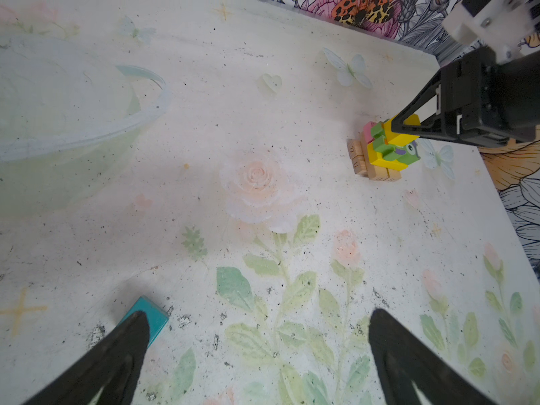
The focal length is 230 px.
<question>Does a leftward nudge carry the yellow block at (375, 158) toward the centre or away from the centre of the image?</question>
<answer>toward the centre</answer>
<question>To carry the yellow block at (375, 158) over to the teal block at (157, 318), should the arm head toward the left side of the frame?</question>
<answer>yes</answer>
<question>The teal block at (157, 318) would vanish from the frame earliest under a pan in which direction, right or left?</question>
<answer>right</answer>
